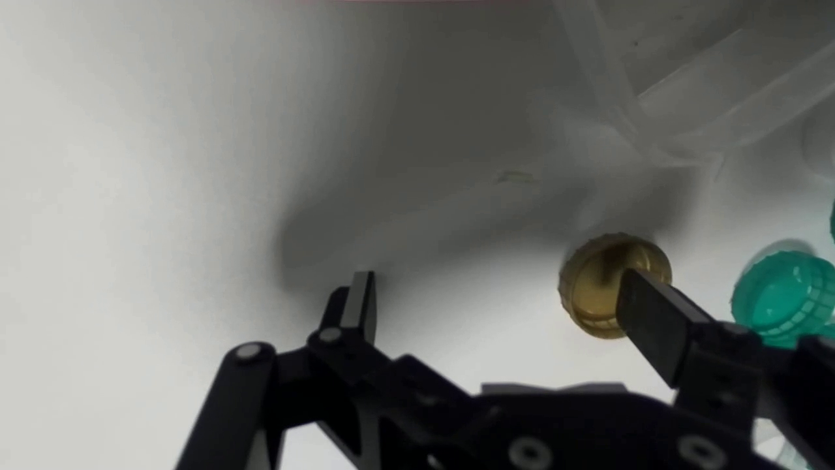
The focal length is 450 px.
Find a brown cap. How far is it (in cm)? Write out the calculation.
Position in the image: (593, 288)
Opposite edges: (574, 322), (646, 240)
Size in the image = √((646 − 574)² + (322 − 240)²) = 109 px
Actual size ≈ 4.0 cm
Distance = focal length × actual size / size in the image = 450 × 4.0 / 109 = 16.5 cm
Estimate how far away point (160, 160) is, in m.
0.132
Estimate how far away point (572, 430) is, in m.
0.080
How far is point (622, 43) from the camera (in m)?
0.144
